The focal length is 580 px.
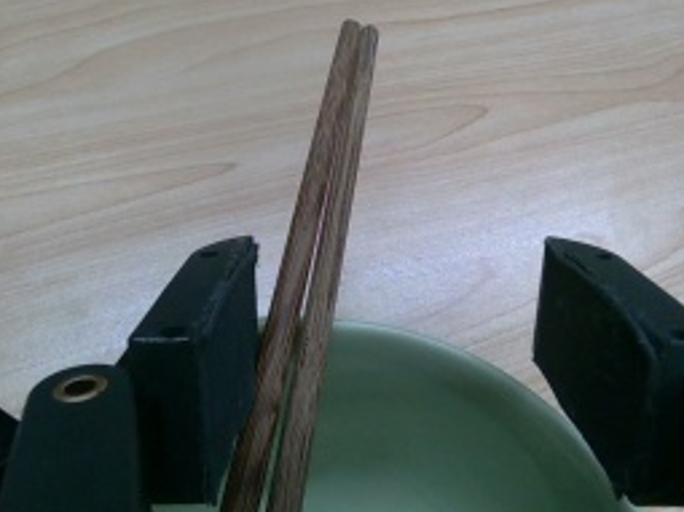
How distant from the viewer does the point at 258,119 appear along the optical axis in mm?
214

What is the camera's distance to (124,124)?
0.685 ft

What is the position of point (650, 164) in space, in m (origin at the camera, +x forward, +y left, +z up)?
(0.219, -0.117, 0.034)

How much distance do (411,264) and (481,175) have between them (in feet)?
0.148

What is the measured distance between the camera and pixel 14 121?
0.206m

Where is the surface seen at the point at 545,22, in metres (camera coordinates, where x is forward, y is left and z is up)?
(0.246, -0.087, 0.099)

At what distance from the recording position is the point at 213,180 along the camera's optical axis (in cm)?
20.2

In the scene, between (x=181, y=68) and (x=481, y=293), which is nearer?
(x=481, y=293)

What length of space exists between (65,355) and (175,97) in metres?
0.100

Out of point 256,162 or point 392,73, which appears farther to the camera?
point 392,73

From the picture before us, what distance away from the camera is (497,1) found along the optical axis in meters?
0.249

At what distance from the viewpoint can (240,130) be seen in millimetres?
212

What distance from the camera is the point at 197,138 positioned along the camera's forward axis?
20.9cm

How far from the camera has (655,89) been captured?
0.771ft

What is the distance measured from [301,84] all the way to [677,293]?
15.3cm

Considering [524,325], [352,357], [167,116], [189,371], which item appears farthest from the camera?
[167,116]

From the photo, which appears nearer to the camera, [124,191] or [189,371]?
[189,371]

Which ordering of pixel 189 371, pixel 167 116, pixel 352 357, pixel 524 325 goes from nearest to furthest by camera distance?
pixel 189 371
pixel 352 357
pixel 524 325
pixel 167 116

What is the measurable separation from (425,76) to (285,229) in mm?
87

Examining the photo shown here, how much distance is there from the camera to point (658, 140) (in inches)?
8.80

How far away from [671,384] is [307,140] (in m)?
0.163

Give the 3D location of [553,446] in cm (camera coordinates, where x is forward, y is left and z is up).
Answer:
(9.4, -3.4, -3.1)

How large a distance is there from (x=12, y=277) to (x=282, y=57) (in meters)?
0.125
